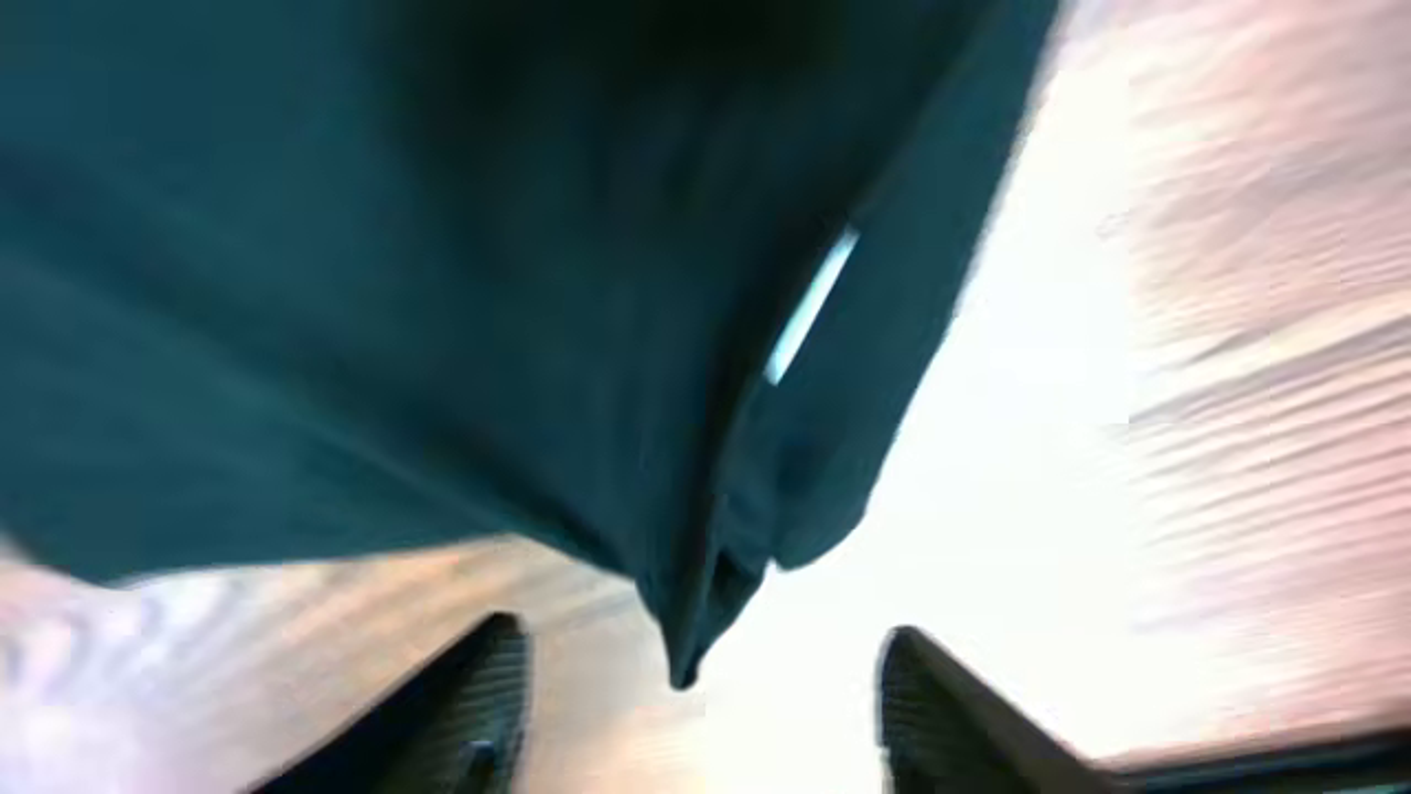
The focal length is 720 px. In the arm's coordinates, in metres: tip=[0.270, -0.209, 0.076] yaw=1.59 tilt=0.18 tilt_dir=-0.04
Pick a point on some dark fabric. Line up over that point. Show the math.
Dark fabric: pixel (419, 234)
Spot straight below the gripper: (709, 328)
Error right in the picture: about -0.063 m
Error up in the picture: about 0.020 m
Picture right, in the arm's axes = (cos(yaw), sin(yaw)) = (cos(1.59), sin(1.59)) = (-0.019, 1.000)
Picture up, in the arm's axes = (-sin(yaw), cos(yaw)) = (-1.000, -0.019)
Move = error right * picture right + error up * picture up = -0.063 * (-0.019, 1.000) + 0.020 * (-1.000, -0.019) = (-0.019, -0.063) m
New position = tip + move = (0.270, -0.209) + (-0.019, -0.063) = (0.251, -0.272) m
Distance to move = sqrt((-0.019)^2 + (-0.063)^2) = 0.066 m
Lined up before the move (within 0.02 m)? 0.066 >= 0.02, so no
